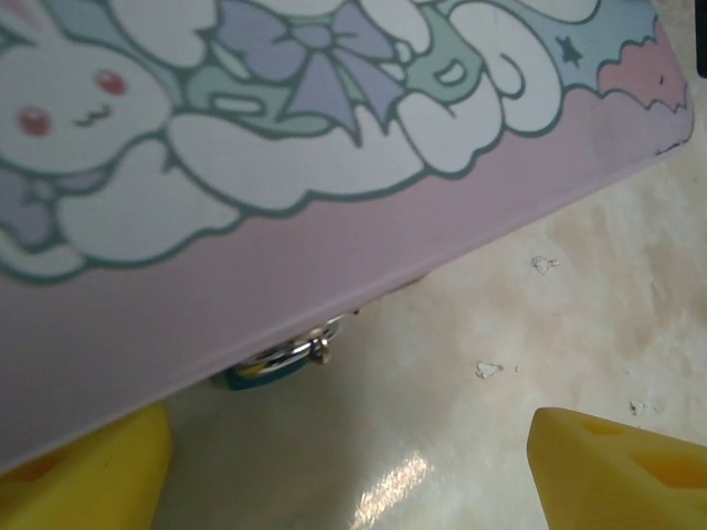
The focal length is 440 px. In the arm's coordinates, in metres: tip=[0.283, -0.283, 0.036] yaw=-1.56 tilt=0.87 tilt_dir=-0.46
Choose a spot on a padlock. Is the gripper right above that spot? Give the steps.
Padlock: pixel (272, 363)
Going straight down, the gripper lands at: (307, 422)
Error right in the picture ≈ -0.012 m
Error up in the picture ≈ 0.013 m
Picture right, in the arm's axes = (cos(yaw), sin(yaw)) = (cos(-1.56), sin(-1.56)) = (0.011, -1.000)
Picture up, in the arm's axes = (-sin(yaw), cos(yaw)) = (1.000, 0.011)
Move = error right × picture right + error up × picture up = -0.012 × (0.011, -1.000) + 0.013 × (1.000, 0.011) = (0.013, 0.012) m
Goal = tip + move = (0.283, -0.283) + (0.013, 0.012) = (0.296, -0.271) m
Distance to move = √(0.013² + 0.012²) = 0.018 m
Lined up (within 0.02 m)? 0.018 < 0.02, so yes
